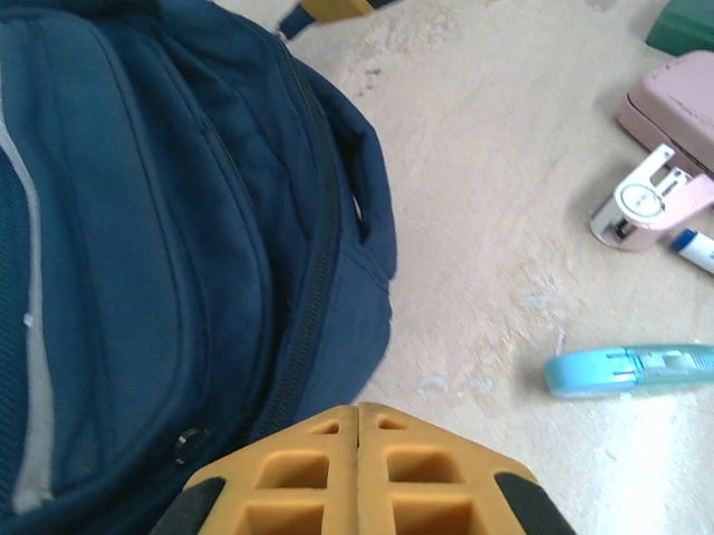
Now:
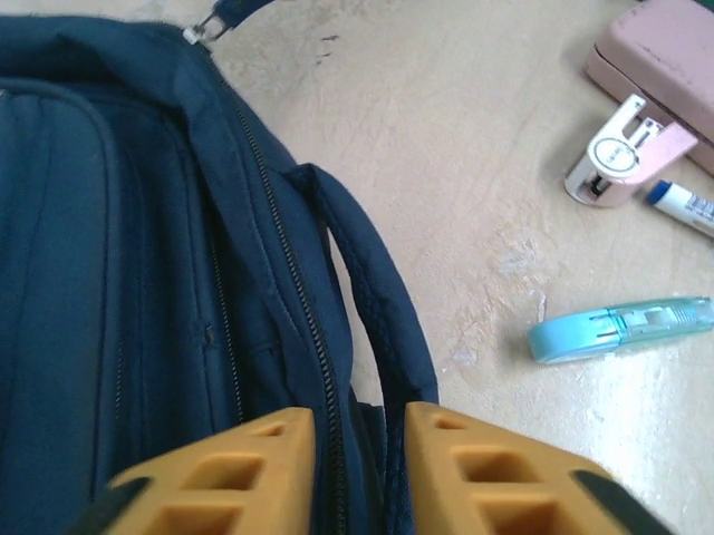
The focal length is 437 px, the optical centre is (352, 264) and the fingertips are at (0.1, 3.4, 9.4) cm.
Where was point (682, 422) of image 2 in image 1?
[697, 471]
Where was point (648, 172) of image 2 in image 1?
[674, 219]
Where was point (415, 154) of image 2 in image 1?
[446, 185]
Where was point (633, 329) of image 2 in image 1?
[649, 370]
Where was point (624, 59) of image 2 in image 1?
[656, 110]
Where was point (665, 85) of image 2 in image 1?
[696, 137]
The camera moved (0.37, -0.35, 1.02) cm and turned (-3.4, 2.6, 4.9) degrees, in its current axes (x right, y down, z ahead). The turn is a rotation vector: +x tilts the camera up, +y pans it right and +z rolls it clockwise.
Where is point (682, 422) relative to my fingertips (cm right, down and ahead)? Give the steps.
Same point in image 1: (697, 471)
Lens distortion: small
With the camera's turn undone = (697, 471) rotated by (3.4, -2.6, -4.9) degrees = (673, 406)
Disparity in y = 406 - 422 = -16 px
Pixels from centre = 406 - 264 = 142 px
Depth = (focal length * move down - pixels from centre * move ahead) / disparity = (437 * (-0.35) - 142 * 1.02) / (-16) = (-152.95 - 144.84) / (-16) = -297.79 / (-16) = 18.6 cm
Right of the camera ≈ 14.3 cm
Down from the camera ≈ 6.8 cm
From the fingertips = (right, down, depth) - fingertips = (14.3, 6.8, 18.6) - (0.1, 3.4, 9.4) = (14.2, 3.4, 9.2) cm
Between the fingers? no
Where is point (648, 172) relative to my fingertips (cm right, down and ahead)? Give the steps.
Same point in image 1: (674, 219)
Lens distortion: small
With the camera's turn undone = (674, 219) rotated by (3.4, -2.6, -4.9) degrees = (641, 168)
Disparity in x = 641 - 648 = -7 px, too small to triangulate
Depth ≈ 21.4 cm
Right of the camera ≈ 14.7 cm
Down from the camera ≈ -4.6 cm
From the fingertips = (right, down, depth) - fingertips = (14.7, -4.6, 21.4) - (0.1, 3.4, 9.4) = (14.6, -8.0, 12.0) cm
Between the fingers? no
